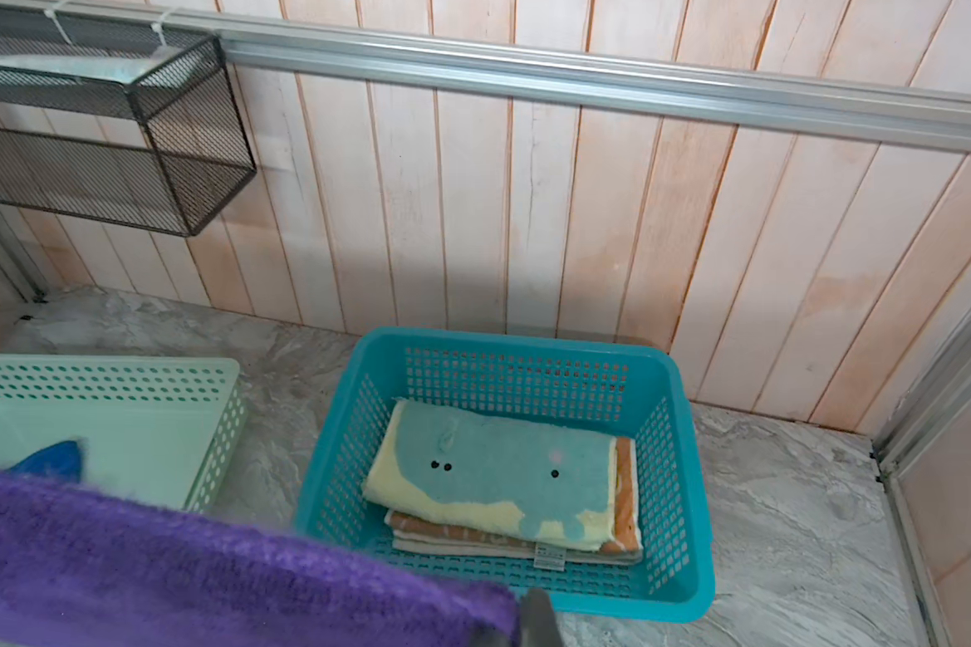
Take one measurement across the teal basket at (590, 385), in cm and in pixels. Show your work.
Actual span ≈ 35.8 cm
Opposite edges: (314, 451), (704, 488)
Span in pixels = √((704 − 314)² + (488 − 451)²) = 392 px
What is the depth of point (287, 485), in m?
0.61
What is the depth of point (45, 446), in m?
0.63
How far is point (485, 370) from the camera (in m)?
0.63
